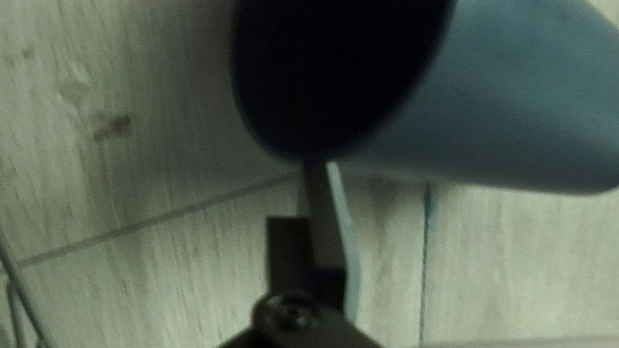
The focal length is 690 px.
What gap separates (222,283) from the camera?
0.899 ft

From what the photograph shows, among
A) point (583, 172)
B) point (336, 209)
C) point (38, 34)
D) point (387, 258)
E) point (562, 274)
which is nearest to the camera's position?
point (336, 209)

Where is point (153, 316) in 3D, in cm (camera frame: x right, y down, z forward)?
(-6.1, 5.6, 26.4)

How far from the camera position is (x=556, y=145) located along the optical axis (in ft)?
0.706

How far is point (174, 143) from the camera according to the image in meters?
0.238

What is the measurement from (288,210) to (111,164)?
77 millimetres

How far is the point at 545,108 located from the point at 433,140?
3.8cm

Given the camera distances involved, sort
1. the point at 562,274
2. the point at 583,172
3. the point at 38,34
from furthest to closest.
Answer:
the point at 562,274, the point at 583,172, the point at 38,34

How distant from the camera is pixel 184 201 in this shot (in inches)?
9.82

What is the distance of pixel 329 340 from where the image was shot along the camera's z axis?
10.1 centimetres

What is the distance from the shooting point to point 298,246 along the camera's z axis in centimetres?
12.7

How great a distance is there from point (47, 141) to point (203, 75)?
56 mm

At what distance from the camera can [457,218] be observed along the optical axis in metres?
0.328

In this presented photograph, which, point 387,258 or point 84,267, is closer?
point 84,267

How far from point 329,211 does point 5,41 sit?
126 mm

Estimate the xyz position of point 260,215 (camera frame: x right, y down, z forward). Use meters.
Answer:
(-0.019, 0.016, 0.270)

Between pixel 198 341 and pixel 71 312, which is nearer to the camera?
pixel 71 312

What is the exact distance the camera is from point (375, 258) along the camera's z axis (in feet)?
1.023

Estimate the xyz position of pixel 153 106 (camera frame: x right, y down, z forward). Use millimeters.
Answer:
(-53, -23, 229)

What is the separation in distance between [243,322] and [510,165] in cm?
13.4

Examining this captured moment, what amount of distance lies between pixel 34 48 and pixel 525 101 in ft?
0.465

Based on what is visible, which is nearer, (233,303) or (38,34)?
(38,34)

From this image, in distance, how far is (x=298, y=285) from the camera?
117mm
